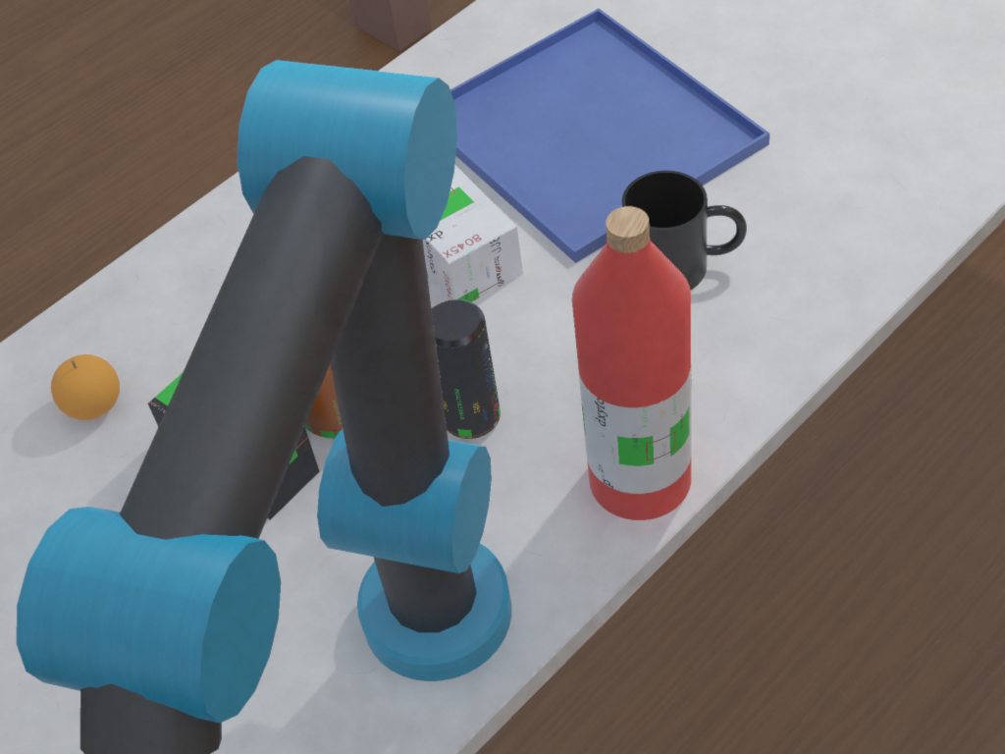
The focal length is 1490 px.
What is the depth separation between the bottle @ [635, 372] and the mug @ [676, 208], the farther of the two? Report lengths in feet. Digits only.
1.0

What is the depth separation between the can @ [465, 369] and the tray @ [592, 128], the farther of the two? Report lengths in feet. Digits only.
1.0

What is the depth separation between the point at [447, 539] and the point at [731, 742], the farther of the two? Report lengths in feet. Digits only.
3.5

